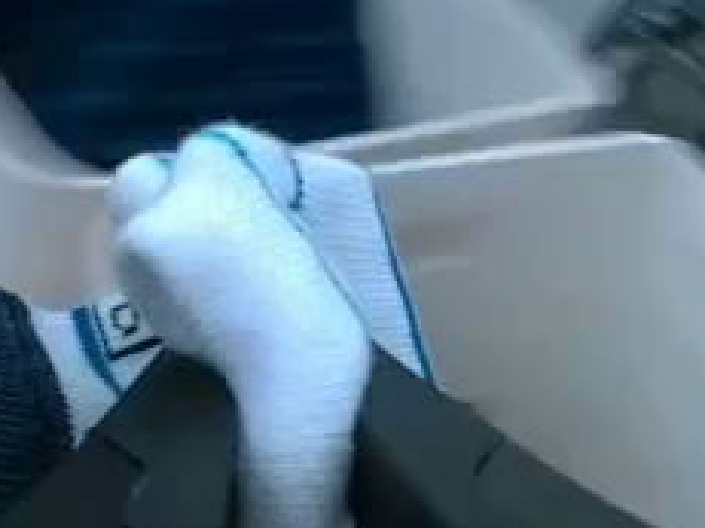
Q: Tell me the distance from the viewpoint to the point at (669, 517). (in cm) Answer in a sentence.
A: From the viewpoint of this photo, the point at (669, 517) is 44.2cm away.
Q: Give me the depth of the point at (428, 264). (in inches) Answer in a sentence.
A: In camera coordinates, the point at (428, 264) has a depth of 14.0in.
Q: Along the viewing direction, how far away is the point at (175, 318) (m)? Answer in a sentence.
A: The point at (175, 318) appears at a camera distance of 0.090m.
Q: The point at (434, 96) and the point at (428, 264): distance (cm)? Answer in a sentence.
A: The estimated distance from the point at (428, 264) to the point at (434, 96) is 12.8cm.
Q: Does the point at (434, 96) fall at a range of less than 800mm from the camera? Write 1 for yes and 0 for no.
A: 1
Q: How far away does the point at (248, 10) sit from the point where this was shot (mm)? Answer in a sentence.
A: The point at (248, 10) appears at a camera distance of 321mm.
